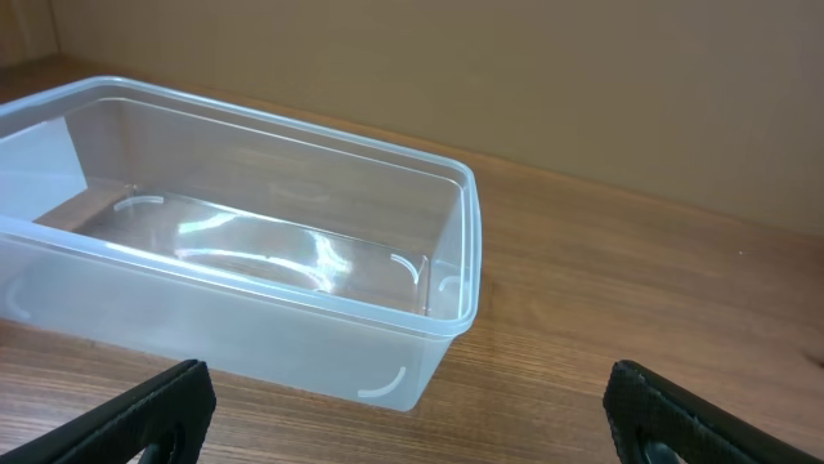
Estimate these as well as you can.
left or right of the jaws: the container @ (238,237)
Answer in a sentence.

Relative to my fingers, the container @ (238,237) is on my left.

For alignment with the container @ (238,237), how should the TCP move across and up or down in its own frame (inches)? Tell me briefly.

Move the gripper 6.0 in left and 3.6 in down.

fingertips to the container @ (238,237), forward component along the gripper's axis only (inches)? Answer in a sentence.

Along the tool axis, the container @ (238,237) sits beyond the tool tip by 10.0 in.

